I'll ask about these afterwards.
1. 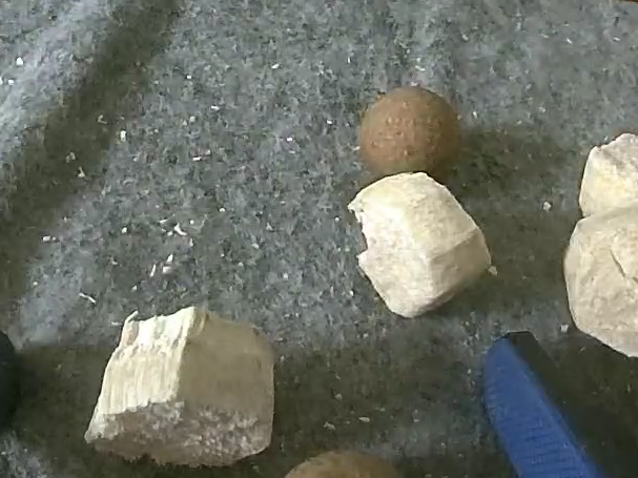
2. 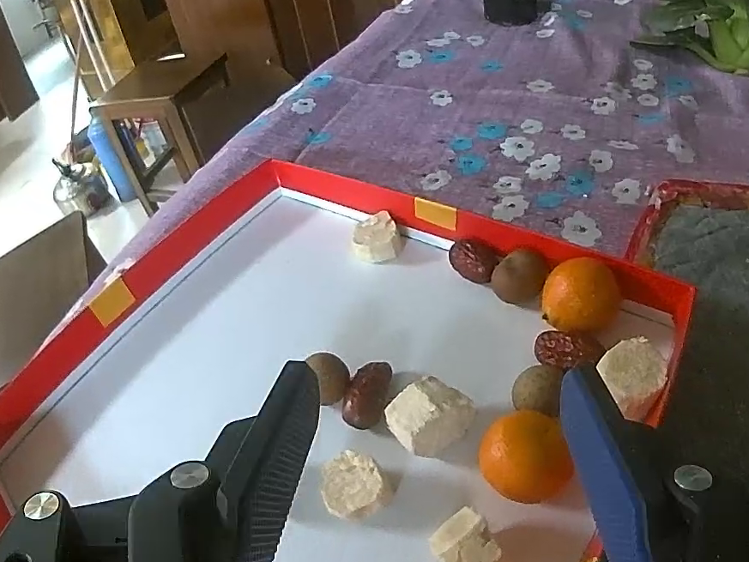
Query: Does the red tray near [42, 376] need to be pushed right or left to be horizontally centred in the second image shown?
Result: right
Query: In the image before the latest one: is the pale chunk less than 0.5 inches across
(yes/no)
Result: no
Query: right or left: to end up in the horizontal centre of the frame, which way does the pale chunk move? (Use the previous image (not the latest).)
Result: right
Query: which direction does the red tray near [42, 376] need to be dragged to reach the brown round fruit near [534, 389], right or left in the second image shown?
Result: right
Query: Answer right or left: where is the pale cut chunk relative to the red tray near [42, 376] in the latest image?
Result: right
